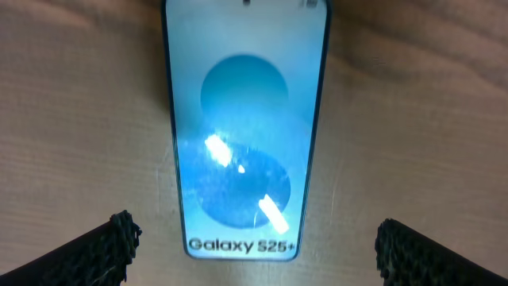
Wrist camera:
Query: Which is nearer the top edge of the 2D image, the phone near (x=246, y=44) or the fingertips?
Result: The phone near (x=246, y=44) is closer to the top edge than the fingertips.
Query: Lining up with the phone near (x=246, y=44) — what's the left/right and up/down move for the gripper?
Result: The end effector points straight at the phone after shifting 4 millimetres left and 61 millimetres up.
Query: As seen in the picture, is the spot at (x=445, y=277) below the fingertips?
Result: Yes.
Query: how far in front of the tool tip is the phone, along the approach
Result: Ignoring sideways offset, the phone is ahead of the fingertips along the gripper's axis by 54 millimetres.
